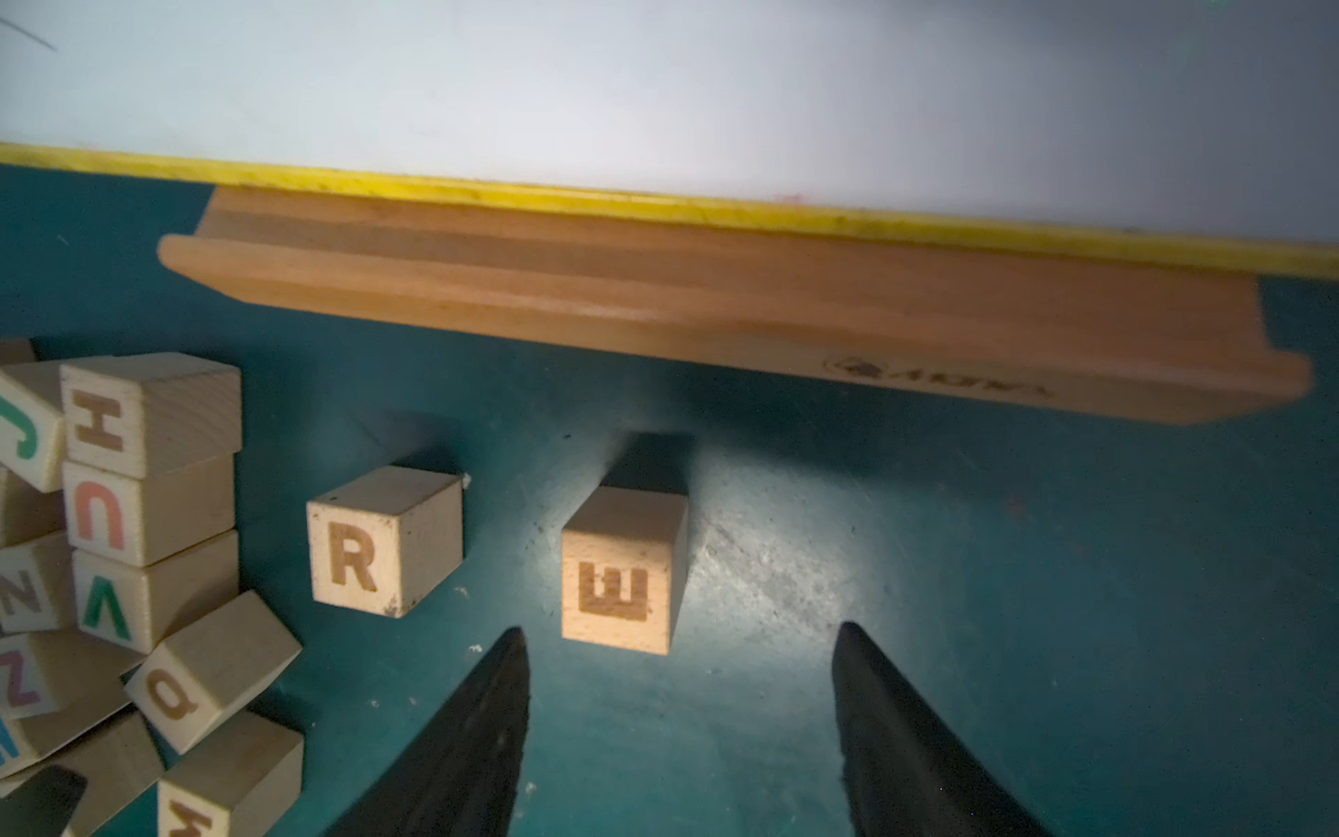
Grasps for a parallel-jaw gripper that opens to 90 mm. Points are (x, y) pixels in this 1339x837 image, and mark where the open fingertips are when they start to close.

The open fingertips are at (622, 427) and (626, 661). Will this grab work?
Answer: Yes

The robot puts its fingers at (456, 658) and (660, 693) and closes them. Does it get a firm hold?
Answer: No

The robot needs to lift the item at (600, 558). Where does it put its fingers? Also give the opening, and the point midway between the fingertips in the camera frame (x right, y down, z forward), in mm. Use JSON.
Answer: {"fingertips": [[557, 540], [722, 559]], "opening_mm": 52, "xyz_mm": [-9, 41, 144]}

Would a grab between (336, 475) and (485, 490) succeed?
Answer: Yes

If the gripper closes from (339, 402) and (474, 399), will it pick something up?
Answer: No

